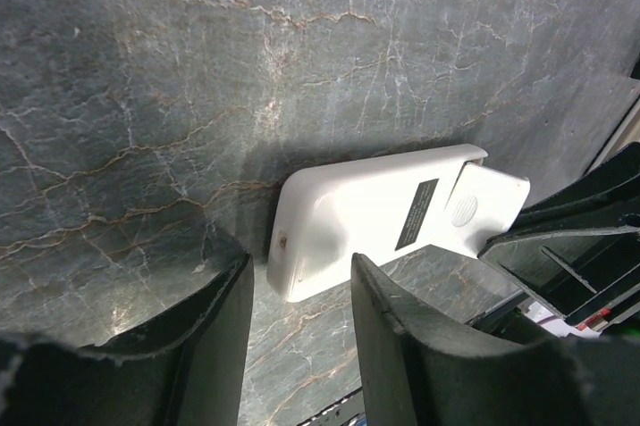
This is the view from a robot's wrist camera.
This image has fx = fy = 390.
How far in front of the end effector tip, along its axis, is the black label at <426, 188>? Reply in plain English.
Answer:
Along the gripper's pointing direction, the black label at <426, 188> lies ahead of the fingertips by 38 mm.
how far left or right do the fingers have to go to be in line with the black label at <426, 188>
Reply in plain English.
Answer:
Relative to the jaws, the side-to-side position of the black label at <426, 188> is 57 mm to the right.
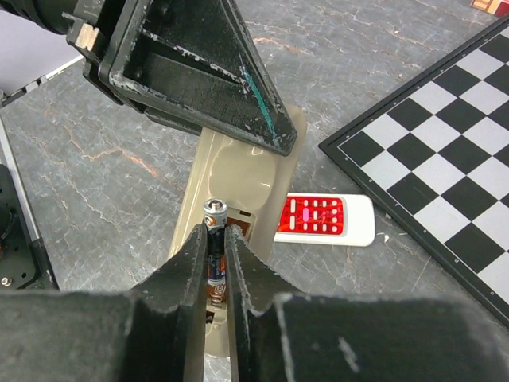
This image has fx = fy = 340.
How far in front of the end effector tip, along its axis, is the red-and-white remote at <324, 218>? Reply in plain English.
Answer:
Along the gripper's pointing direction, the red-and-white remote at <324, 218> lies ahead of the fingertips by 122 mm.
how far left or right do the fingers have to go to be in line with the red-and-white remote at <324, 218>
Reply in plain English.
Answer:
Relative to the jaws, the side-to-side position of the red-and-white remote at <324, 218> is 109 mm to the right.
